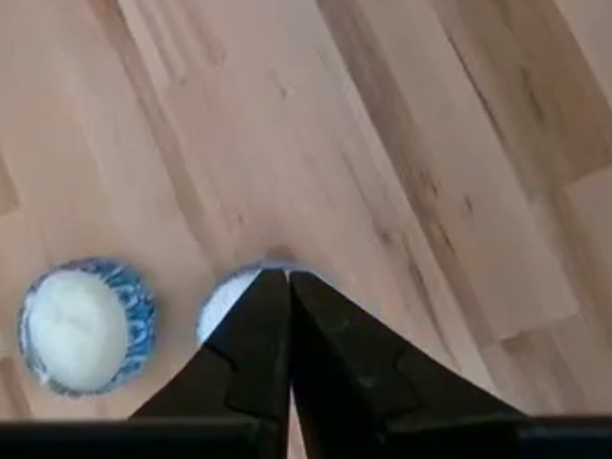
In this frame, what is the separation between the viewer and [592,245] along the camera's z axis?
253 millimetres

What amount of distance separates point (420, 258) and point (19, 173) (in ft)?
0.682

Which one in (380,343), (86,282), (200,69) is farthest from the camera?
(200,69)

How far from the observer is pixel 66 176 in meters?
0.291

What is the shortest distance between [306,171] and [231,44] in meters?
0.071

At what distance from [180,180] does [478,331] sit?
150 millimetres

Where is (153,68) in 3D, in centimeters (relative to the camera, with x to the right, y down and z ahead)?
(-7.5, -8.0, 28.0)

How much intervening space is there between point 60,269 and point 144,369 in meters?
0.068

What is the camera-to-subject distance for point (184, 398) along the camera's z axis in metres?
0.061

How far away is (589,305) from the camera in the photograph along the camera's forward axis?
0.255 metres

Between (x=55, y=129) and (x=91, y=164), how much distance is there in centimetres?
2.8

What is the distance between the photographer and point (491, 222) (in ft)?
0.849

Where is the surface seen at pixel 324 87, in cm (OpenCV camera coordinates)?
(0.8, -6.5, 26.7)

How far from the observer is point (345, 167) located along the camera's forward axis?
268 millimetres

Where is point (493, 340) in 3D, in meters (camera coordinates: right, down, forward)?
(0.078, 0.046, 0.262)

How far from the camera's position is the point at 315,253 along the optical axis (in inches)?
10.70

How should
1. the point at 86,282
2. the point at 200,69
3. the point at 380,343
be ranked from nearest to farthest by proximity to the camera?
the point at 380,343, the point at 86,282, the point at 200,69

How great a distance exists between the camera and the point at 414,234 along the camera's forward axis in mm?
264

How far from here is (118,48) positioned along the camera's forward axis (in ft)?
0.926

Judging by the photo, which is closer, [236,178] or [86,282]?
[86,282]

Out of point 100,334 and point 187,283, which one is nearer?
point 100,334

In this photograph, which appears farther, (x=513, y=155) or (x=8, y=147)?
(x=8, y=147)
